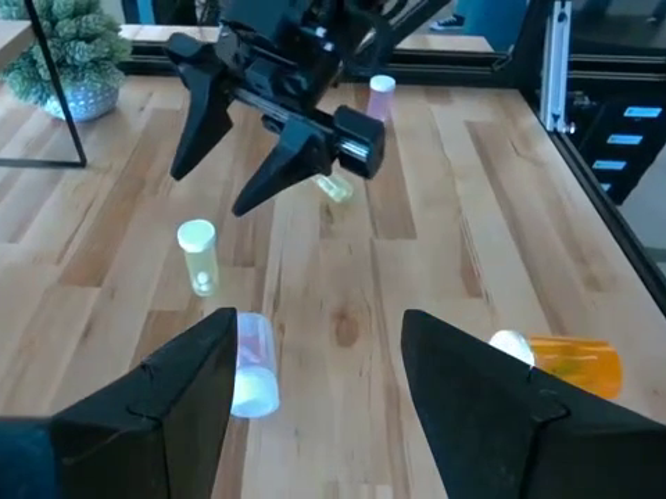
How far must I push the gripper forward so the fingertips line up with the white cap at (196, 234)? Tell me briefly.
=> 20.9 cm or so.
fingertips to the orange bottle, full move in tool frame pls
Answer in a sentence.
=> The fingertips need to go 17.3 cm right, 10.4 cm down and 14.5 cm forward.
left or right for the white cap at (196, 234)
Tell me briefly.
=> Left!
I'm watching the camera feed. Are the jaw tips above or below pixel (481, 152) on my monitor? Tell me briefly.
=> The jaw tips appear below pixel (481, 152) in the 2D image.
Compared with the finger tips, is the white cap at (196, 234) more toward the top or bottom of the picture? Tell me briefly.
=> The white cap at (196, 234) is closer to the top edge than the finger tips.
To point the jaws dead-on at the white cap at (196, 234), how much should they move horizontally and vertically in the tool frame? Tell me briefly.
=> Move 7.6 cm left and 4.1 cm down.
